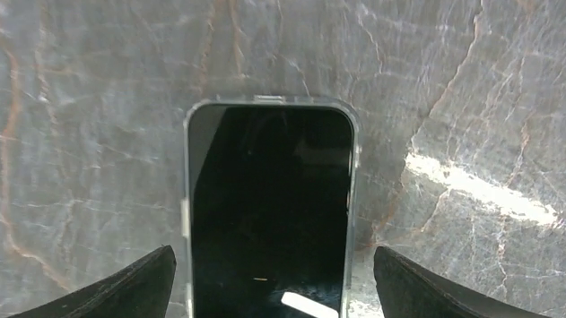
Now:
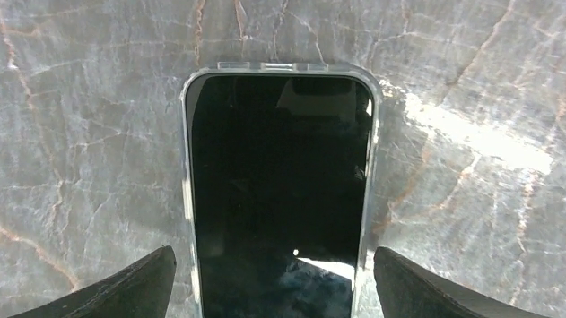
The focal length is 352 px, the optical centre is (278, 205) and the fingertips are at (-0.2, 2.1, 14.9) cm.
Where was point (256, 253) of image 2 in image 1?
[247, 272]
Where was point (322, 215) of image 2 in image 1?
[309, 235]
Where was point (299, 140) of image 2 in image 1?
[287, 164]
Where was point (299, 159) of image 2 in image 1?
[287, 182]
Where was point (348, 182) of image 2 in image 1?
[332, 203]
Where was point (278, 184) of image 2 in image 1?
[268, 206]
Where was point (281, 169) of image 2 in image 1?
[271, 192]
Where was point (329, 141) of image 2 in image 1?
[314, 165]
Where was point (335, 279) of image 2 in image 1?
[322, 298]
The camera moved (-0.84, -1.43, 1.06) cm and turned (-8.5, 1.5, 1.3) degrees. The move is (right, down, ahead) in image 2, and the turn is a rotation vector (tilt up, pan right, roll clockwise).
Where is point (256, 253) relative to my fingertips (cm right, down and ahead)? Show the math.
In image 1: (247, 272)
Lens distortion: small
Without the rotation = (247, 272) rotated by (8.5, -1.5, -1.3) degrees = (239, 220)
Shift in y = 220 - 253 = -33 px
Pixels from centre = 220 - 205 = 15 px
Depth = (focal length * move down - pixels from centre * move ahead) / shift = (352 * (-1.43) - 15 * 1.06) / (-33) = (-503.36 - 15.9) / (-33) = -519.26 / (-33) = 15.7 cm
Right of the camera = (x - centre x) * depth / focal length = (256 - 278) * 15.7 / 352 = -1.0 cm
Down from the camera = (y - centre y) * depth / focal length = (253 - 205) * 15.7 / 352 = 2.1 cm
Offset = (right, down, depth) - fingertips = (-1.0, 2.1, 15.7) - (-0.2, 2.1, 14.9) = (-0.8, 0.0, 0.8) cm
Between the fingers? yes
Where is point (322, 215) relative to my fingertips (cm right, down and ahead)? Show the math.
In image 1: (309, 235)
Lens distortion: small
Without the rotation = (309, 235) rotated by (8.5, -1.5, -1.3) degrees = (300, 182)
Shift in y = 182 - 215 = -33 px
Pixels from centre = 182 - 205 = -23 px
Depth = (focal length * move down - pixels from centre * move ahead) / shift = (352 * (-1.43) - (-23) * 1.06) / (-33) = (-503.36 - (-24.38)) / (-33) = -478.98 / (-33) = 14.5 cm
Right of the camera = (x - centre x) * depth / focal length = (322 - 278) * 14.5 / 352 = 1.8 cm
Down from the camera = (y - centre y) * depth / focal length = (215 - 205) * 14.5 / 352 = 0.4 cm
Offset = (right, down, depth) - fingertips = (1.8, 0.4, 14.5) - (-0.2, 2.1, 14.9) = (2.0, -1.7, -0.4) cm
Between the fingers? maybe
